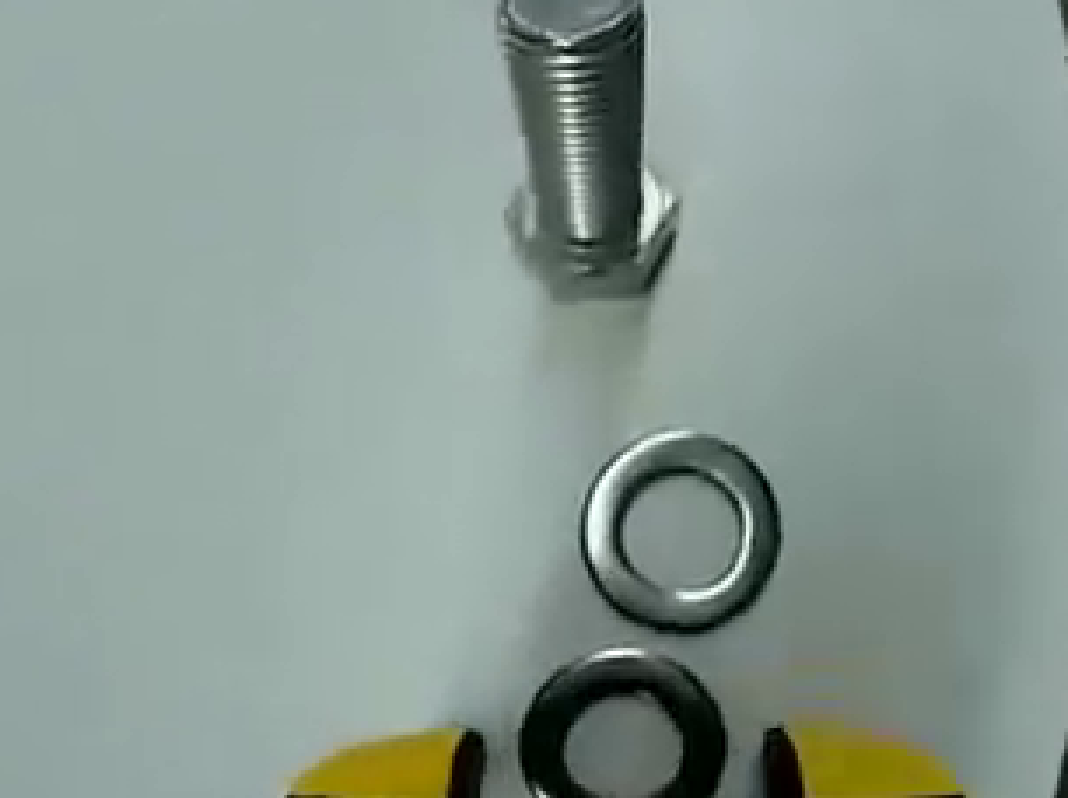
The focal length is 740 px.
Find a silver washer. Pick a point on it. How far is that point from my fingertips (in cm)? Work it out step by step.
Where the fingertips would meet: at (595, 686), depth ≈ 12.4 cm
Silver washer: at (653, 460), depth ≈ 13.6 cm
Ahead = object depth - fingertip depth = 13.6 - 12.4 = 1.2 cm
Right of the fingertips ≈ 1.0 cm
Down from the fingertips ≈ -4.0 cm
Distance = √(ahead² + right² + down²) = √(1.2² + 1.0² + (-4.0)²) = 4.3 cm
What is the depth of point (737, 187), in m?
0.152
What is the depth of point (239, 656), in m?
0.129
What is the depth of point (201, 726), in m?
0.125
